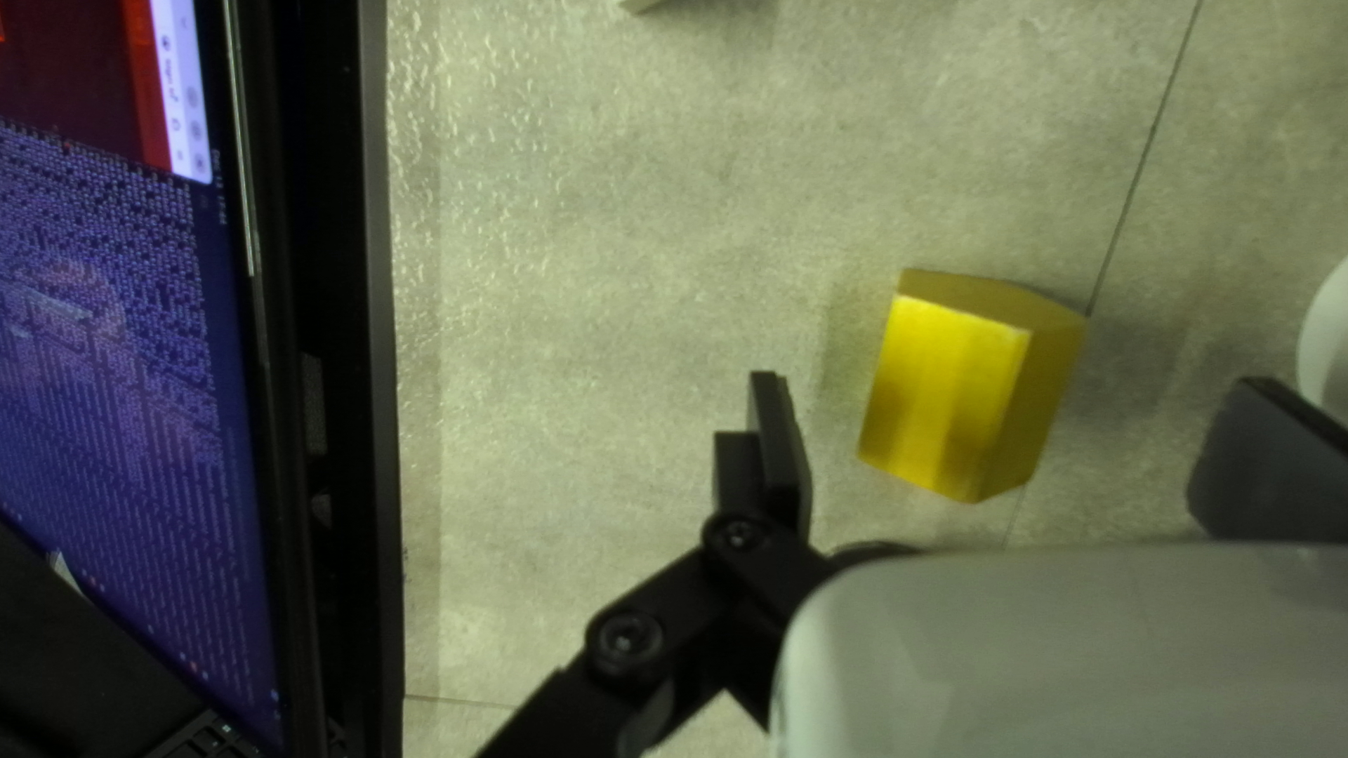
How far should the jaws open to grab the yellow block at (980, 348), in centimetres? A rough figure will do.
Around 4 centimetres, I'd say.

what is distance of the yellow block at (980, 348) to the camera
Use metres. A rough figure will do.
Roughly 0.15 metres.

